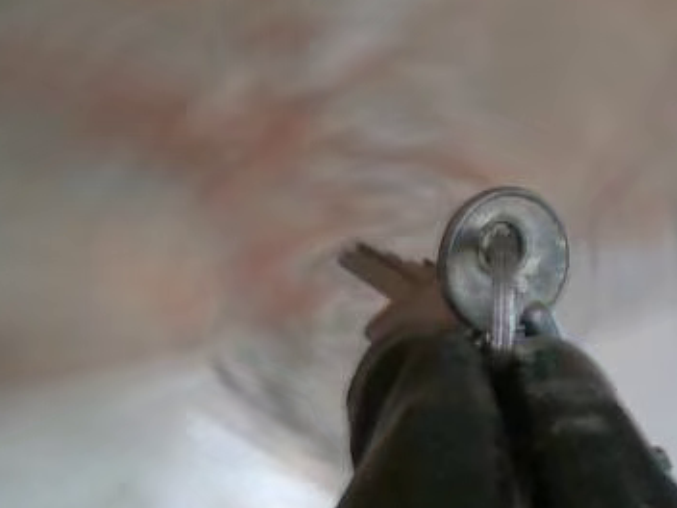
**i need the depth for the spot at pixel x=639, y=278
Report lengths in inches.**
29.9 in

**Work out how far the spot at pixel x=626, y=308 is from the camera's viewpoint. Report lengths in inches.**
30.1 in

**Find the distance between the spot at pixel x=635, y=239 and the camera. Report lengths in inches.**
29.2 in

**For the log: distance between the spot at pixel x=639, y=278 and the spot at pixel x=614, y=260? Report lengths in inches.**
1.5 in

**What's the depth of the spot at pixel x=614, y=260 in this frame? Report lengths in inches.**
29.4 in

